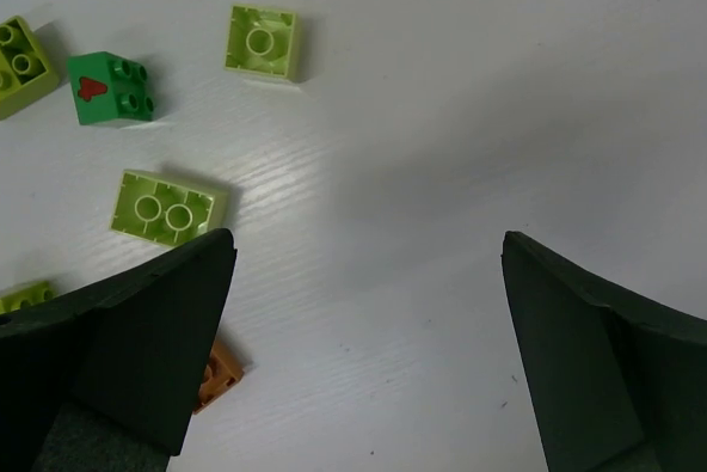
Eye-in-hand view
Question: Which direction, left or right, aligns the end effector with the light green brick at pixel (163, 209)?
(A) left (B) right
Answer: A

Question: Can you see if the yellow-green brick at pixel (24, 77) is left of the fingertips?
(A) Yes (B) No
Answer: A

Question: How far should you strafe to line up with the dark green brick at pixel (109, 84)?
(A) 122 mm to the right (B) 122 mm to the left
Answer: B

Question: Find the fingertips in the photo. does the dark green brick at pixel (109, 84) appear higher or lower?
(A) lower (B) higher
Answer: B

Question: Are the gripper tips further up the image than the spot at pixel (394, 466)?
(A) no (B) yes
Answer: B

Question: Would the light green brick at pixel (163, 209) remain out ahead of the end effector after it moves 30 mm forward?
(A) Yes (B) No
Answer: A

